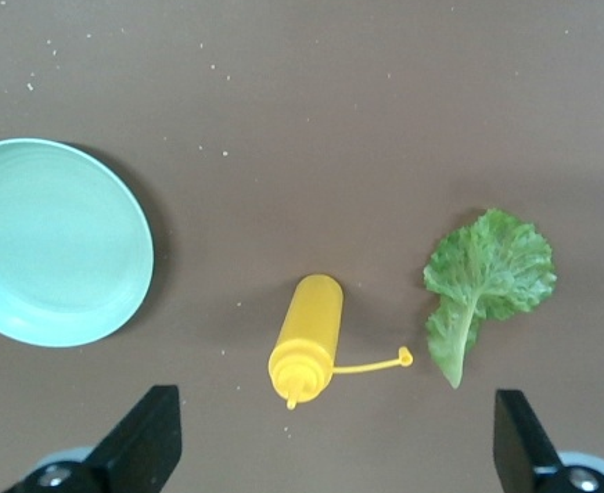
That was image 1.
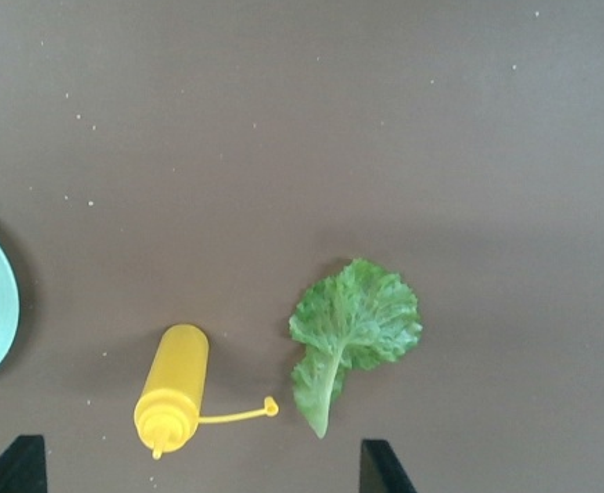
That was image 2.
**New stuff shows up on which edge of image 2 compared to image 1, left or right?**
right

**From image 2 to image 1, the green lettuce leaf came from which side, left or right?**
left

